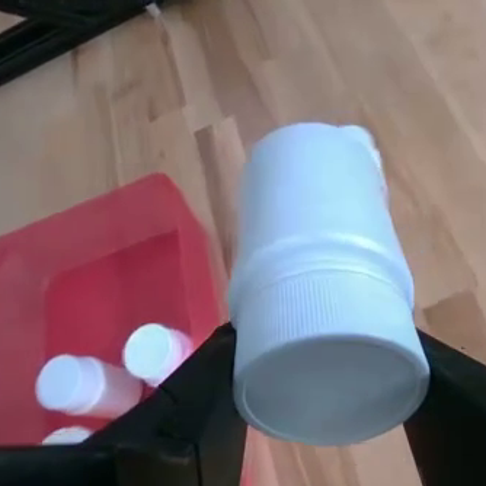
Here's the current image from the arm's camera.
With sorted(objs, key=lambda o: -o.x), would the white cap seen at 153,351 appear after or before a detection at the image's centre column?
after

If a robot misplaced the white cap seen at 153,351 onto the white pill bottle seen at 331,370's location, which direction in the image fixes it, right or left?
left

